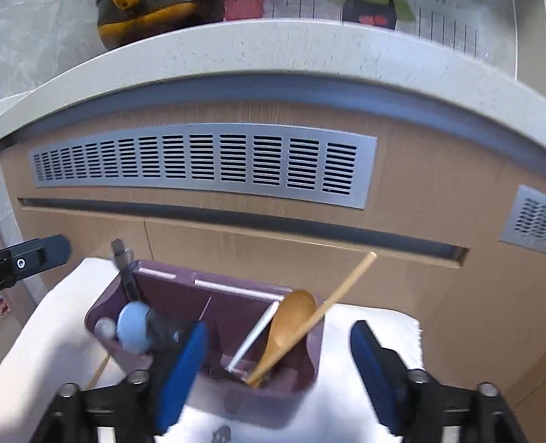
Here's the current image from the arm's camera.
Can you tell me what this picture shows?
A gripper's dark fingers reach toward a purple bin of utensils on a white cloth, in front of a tan panel with a metal vent.

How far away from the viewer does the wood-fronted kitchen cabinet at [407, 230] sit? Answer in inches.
10.6 inches

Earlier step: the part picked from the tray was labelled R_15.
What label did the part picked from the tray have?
The part picked from the tray was labelled R_15.

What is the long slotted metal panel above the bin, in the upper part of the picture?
A ventilation grille

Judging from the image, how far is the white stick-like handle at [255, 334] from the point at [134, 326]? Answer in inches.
3.8 inches

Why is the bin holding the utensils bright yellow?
The bin isn't yellow; it is dark purple.

